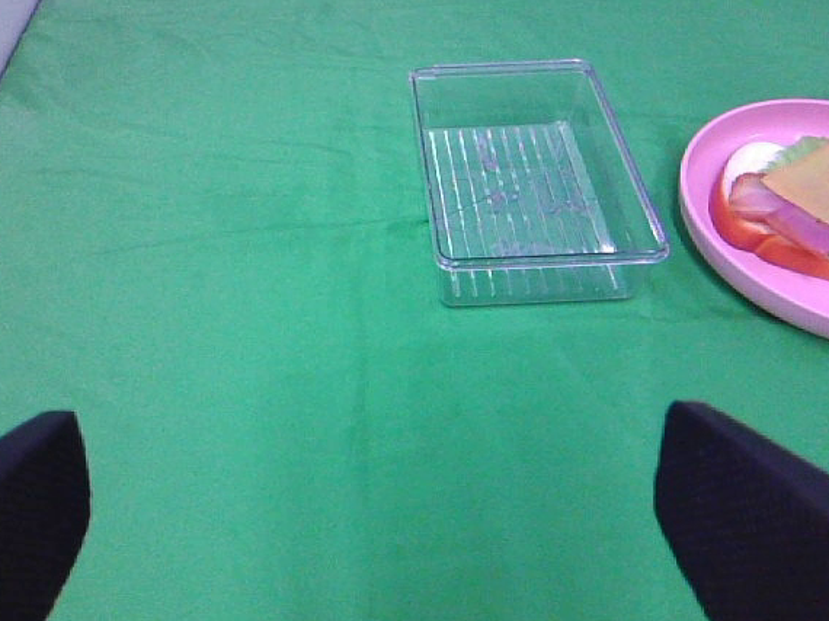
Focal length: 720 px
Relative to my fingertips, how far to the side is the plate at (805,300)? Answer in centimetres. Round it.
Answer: right by 27
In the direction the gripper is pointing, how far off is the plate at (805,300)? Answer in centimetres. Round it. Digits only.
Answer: 30
